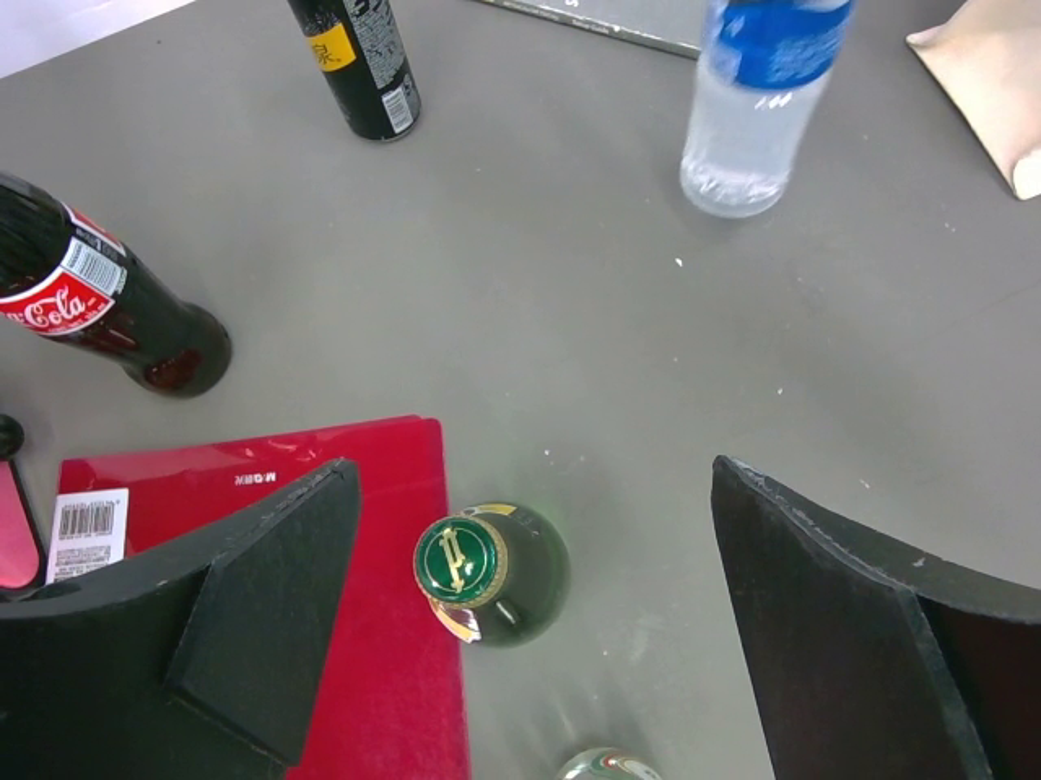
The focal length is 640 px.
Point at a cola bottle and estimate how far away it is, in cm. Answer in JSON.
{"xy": [77, 288], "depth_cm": 29.0}
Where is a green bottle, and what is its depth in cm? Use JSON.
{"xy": [493, 569], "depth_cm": 19.1}
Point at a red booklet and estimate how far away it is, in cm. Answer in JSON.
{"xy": [387, 722], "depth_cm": 34.2}
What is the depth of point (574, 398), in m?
0.40
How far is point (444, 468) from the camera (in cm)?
38.6
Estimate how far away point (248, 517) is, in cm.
10.6
